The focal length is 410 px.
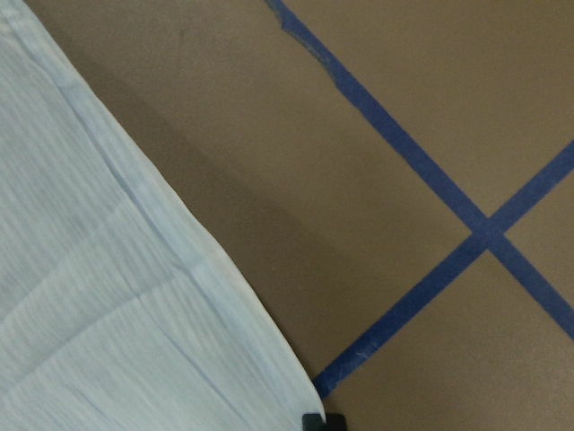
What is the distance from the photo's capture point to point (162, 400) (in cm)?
19.4

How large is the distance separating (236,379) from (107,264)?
0.082 metres

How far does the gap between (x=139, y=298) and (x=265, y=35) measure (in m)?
0.143

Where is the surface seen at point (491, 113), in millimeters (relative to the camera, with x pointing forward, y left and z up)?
(200, -98, 48)

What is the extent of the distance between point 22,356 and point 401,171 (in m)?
0.203

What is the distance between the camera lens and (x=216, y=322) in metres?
0.192

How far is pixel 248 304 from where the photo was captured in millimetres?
189

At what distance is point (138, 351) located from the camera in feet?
0.642

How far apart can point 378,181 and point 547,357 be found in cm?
11.3

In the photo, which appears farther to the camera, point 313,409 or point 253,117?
point 253,117

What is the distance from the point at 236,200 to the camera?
0.668ft

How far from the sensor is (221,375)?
19.1 cm

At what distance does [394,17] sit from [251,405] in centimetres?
19.8

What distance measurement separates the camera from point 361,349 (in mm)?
196

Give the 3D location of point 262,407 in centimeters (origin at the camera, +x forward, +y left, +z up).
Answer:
(18.9, 1.2, -8.8)

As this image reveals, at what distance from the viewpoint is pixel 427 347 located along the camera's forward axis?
19.4cm

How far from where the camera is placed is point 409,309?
7.71 inches

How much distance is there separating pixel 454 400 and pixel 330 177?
119mm

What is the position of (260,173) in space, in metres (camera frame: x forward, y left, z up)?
(0.204, 0.014, 0.020)
